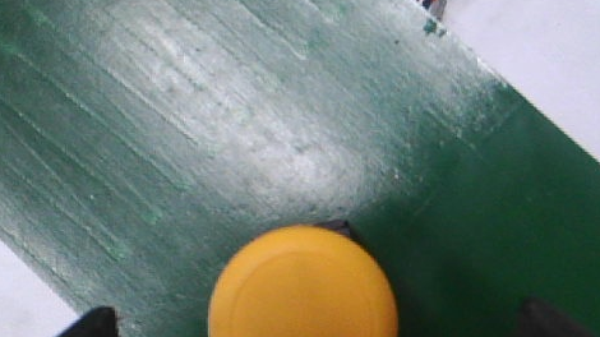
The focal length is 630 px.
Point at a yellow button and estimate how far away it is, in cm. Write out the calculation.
Pixel: (303, 322)
Opposite edges: (208, 324), (396, 324)
Span in the image = 396 - 208 = 188 px
True span ≈ 3.7 cm
Distance from the camera = focal length * true span / span in the image = 630 * 3.7 / 188 = 12.4 cm
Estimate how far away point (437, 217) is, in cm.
19.8
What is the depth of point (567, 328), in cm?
10.1
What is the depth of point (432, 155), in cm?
19.9
